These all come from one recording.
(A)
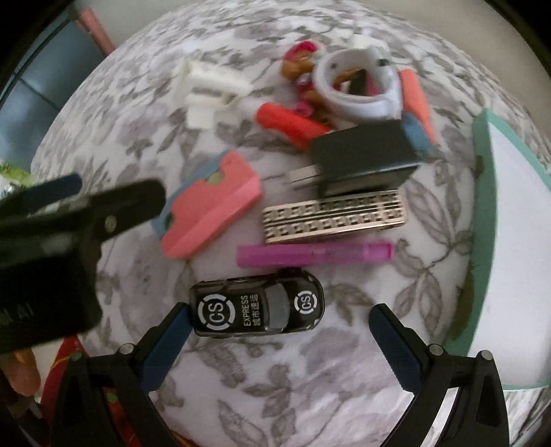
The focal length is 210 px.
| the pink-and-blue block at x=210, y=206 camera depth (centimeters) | 10.7 |
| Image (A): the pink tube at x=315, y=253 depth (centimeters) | 10.3 |
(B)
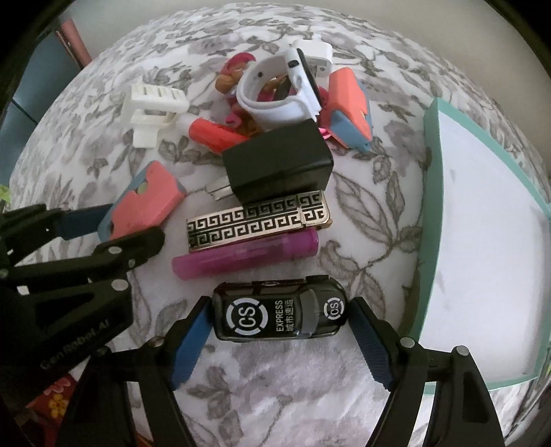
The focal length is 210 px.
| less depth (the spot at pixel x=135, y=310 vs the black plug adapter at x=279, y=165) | black plug adapter at x=279, y=165 |
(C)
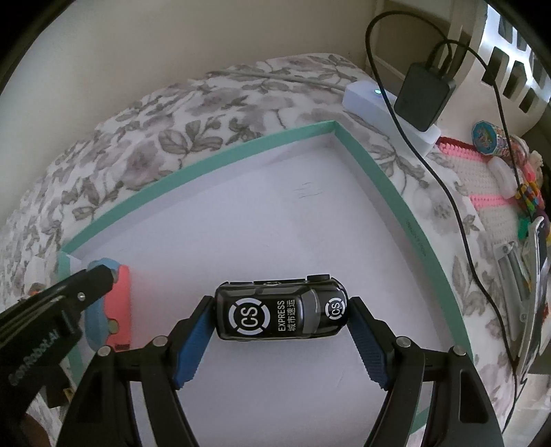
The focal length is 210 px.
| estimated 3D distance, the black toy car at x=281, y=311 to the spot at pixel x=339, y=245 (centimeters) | 7.2 |
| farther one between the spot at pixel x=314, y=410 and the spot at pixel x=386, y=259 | spot at pixel x=386, y=259 |
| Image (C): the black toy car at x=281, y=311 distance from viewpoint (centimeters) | 9.2 |
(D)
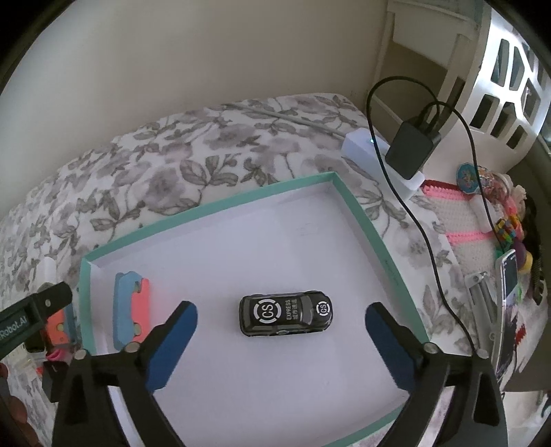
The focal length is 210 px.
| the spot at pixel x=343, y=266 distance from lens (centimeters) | 18.8 |
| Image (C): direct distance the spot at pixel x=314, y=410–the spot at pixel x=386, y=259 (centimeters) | 11.6 |
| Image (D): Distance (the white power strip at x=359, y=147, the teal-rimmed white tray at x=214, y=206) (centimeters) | 18.9 |
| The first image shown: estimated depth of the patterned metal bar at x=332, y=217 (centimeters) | 10.6 |
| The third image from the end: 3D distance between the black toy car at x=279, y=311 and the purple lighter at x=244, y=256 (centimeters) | 3.3 |
